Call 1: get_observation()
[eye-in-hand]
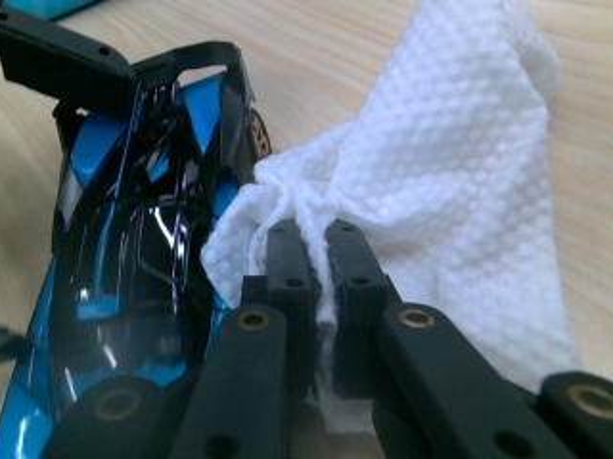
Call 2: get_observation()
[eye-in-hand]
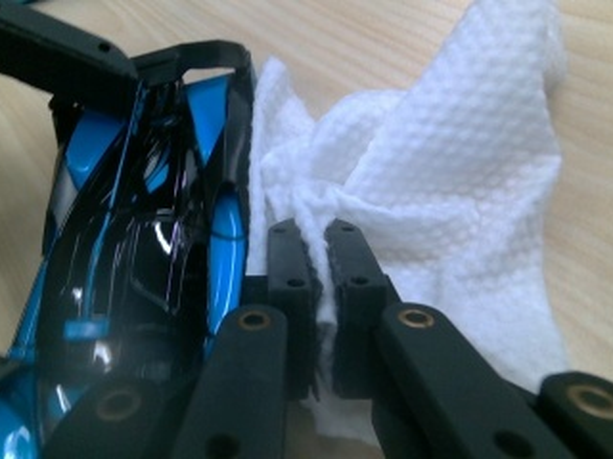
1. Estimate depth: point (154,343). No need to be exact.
Around 3 inches
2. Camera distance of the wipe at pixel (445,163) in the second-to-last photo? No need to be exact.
Around 4 inches
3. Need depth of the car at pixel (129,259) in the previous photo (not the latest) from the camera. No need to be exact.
Around 4 inches
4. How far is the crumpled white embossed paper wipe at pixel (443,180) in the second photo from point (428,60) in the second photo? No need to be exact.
Around 3 inches
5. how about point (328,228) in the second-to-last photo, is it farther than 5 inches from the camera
No
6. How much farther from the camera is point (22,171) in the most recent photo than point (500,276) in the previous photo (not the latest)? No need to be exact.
3 inches
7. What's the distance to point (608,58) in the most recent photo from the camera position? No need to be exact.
Around 5 inches
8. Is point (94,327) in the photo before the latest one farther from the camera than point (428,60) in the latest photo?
No
